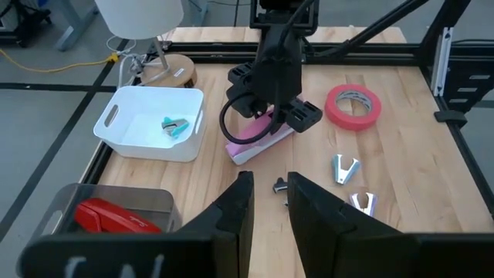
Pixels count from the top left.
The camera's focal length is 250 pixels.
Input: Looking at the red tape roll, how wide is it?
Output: Edge to edge, the red tape roll spans 11.6 cm.
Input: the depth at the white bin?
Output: From the lens, the white bin is about 55.7 cm away.
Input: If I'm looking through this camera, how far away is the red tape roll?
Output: The red tape roll lies at roughly 58.2 cm from the camera.
